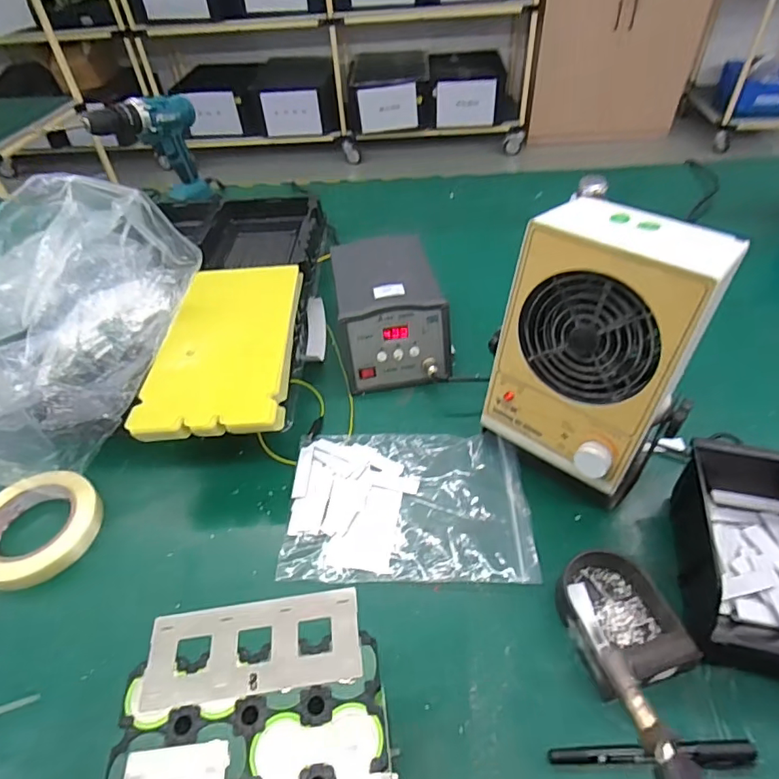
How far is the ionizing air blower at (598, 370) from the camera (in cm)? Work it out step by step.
Edges: (714, 229), (609, 506)
Actual size ~ 26.7 cm
Size in the image = sqrt((714 - 609)**2 + (506 - 229)**2) = 296 px
Focal length ~ 500 px
Depth = focal length * actual size / size in the image = 500 * 26.7 / 296 = 45.1 cm
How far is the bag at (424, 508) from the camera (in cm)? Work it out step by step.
Edges: (289, 507), (529, 508)
Actual size ~ 24.1 cm
Size in the image = sqrt((529 - 289)**2 + (508 - 507)**2) = 240 px
Depth = focal length * actual size / size in the image = 500 * 24.1 / 240 = 50.2 cm
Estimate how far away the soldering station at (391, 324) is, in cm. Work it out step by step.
Edges: (380, 237), (405, 387)
Actual size ~ 19.8 cm
Size in the image = sqrt((405 - 380)**2 + (387 - 237)**2) = 152 px
Depth = focal length * actual size / size in the image = 500 * 19.8 / 152 = 65.1 cm
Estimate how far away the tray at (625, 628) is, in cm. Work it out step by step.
Edges: (586, 551), (655, 683)
Actual size ~ 11.9 cm
Size in the image = sqrt((655 - 586)**2 + (683 - 551)**2) = 149 px
Depth = focal length * actual size / size in the image = 500 * 11.9 / 149 = 39.9 cm
